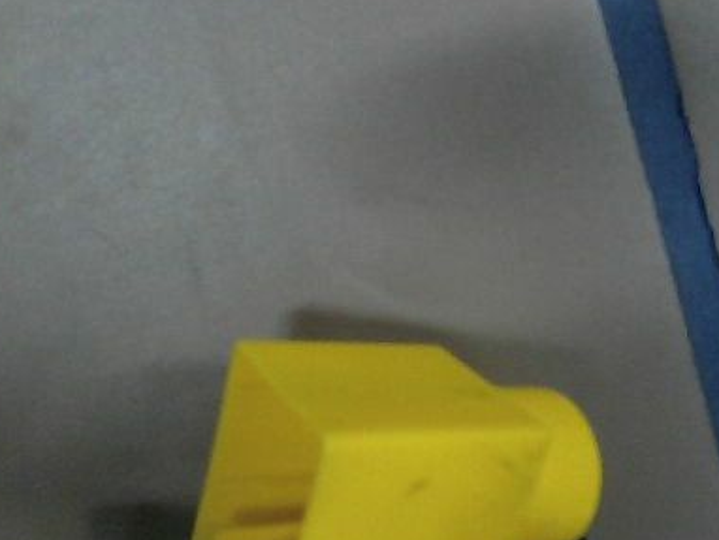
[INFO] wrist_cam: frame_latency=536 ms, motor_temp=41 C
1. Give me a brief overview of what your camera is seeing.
I see a plain greyish surface with a blue strip running down the right side. A yellow, boxy, open-ended object with a rounded end is at the bottom of the view, partly cut off by the edge. The image is a little blurry, and there are soft shadows on the surface.
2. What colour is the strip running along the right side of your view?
The strip on the right is blue.
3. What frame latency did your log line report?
The log line reported a frame latency of 536 ms.
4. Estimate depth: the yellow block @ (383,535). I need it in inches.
Estimated at 4.8 inches.
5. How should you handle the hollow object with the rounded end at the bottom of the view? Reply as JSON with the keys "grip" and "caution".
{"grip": "close gently on two opposite outer sides", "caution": "it looks hollow, so avoid squeezing its walls too hard"}
